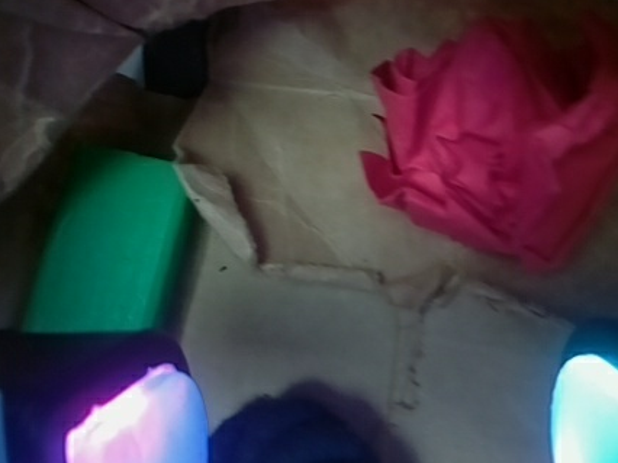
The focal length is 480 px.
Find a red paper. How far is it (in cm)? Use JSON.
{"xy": [504, 140], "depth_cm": 8.3}
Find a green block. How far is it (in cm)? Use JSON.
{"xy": [112, 240], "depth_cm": 11.0}
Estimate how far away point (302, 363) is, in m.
0.114
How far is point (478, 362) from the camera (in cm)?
11.1
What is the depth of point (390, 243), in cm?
11.5
